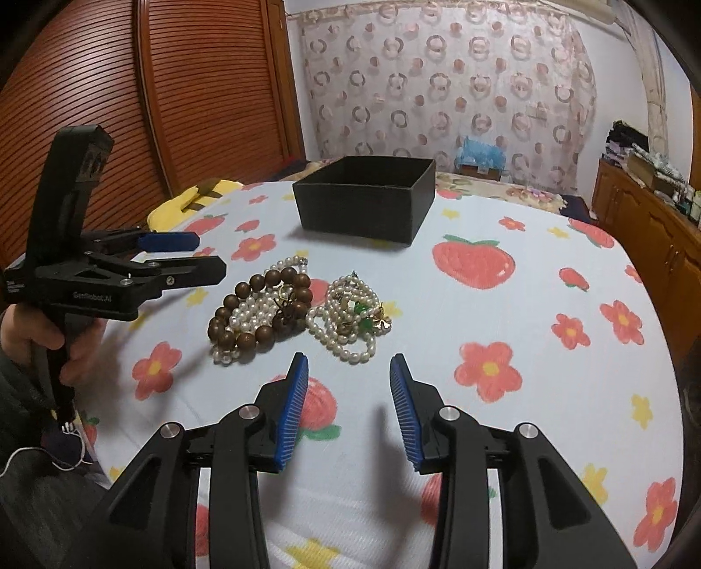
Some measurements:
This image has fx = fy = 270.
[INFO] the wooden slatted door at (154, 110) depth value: 22.7 inches
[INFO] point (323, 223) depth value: 11.2 inches
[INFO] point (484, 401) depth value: 5.1 inches
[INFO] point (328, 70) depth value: 65.0 inches
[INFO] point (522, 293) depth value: 7.4 inches
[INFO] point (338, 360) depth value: 6.5 inches
